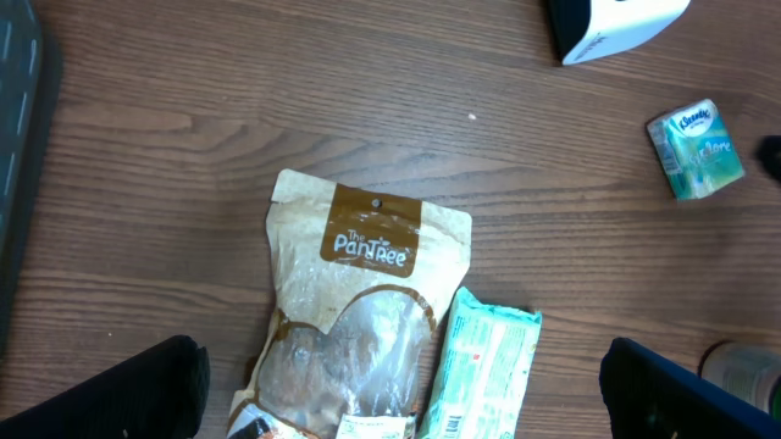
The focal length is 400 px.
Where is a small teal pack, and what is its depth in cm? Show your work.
Location: (690, 135)
Edges: (678, 109), (713, 192)
Size in the image = √((713 − 678)² + (192 − 109)²) = 90 px
Actual size ≈ 7.8 cm
Depth = focal length × actual size / size in the image = 400 × 7.8 / 90 = 34.7 cm
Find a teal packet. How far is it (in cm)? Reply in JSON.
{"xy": [492, 335], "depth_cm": 30.4}
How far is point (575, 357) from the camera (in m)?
0.348
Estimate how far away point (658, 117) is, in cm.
35.9
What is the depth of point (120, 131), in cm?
28.2
